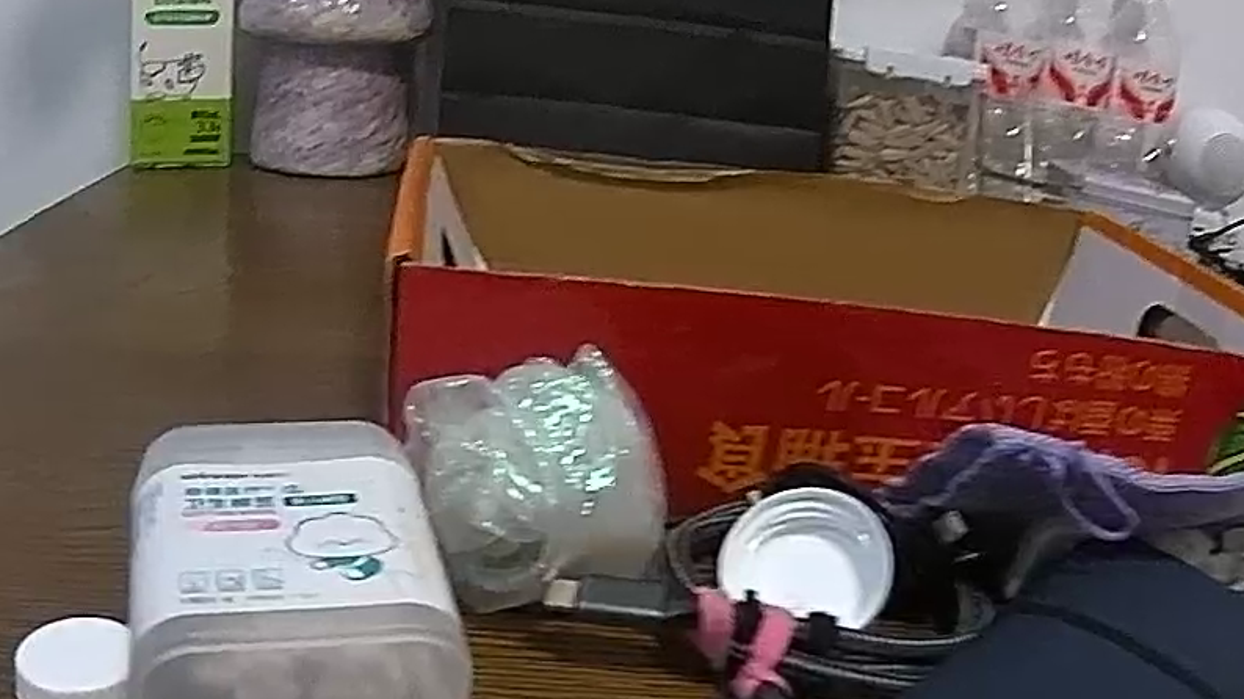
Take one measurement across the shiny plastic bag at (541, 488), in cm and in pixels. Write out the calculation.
Actual span ~ 5.1 cm
Edges: (513, 367), (563, 580)
Span in the image = sqrt((563 - 513)**2 + (580 - 367)**2) = 219 px
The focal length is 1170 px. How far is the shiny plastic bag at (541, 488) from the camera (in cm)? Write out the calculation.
Distance = focal length * actual span / span in the image = 1170 * 5.1 / 219 = 27.2 cm
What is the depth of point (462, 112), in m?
0.75
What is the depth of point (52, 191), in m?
0.91
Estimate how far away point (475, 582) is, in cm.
26.6
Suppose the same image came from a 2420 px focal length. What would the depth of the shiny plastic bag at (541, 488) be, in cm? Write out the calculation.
Distance = focal length * actual span / span in the image = 2420 * 5.1 / 219 = 56.4 cm
